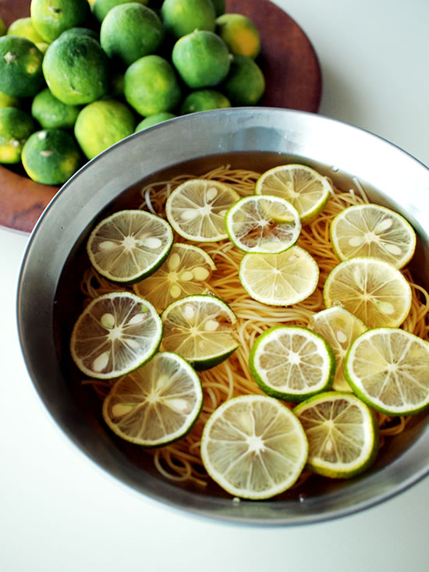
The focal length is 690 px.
Determine the physical width of the yellow-green citrus fruit near x=76, y=69. Report lengths in m. Roughly is fine.
Answer:
Around 0.04 m.
i wonder if the lime slice near x=253, y=446 is wider than 0.1 m
(Y/N)
Answer:
N.
Tell me how far into the scene the yellow-green citrus fruit near x=76, y=69 sits, measured from the camera. Report lengths in m. Roughly is fine.
Answer:
Around 0.36 m.
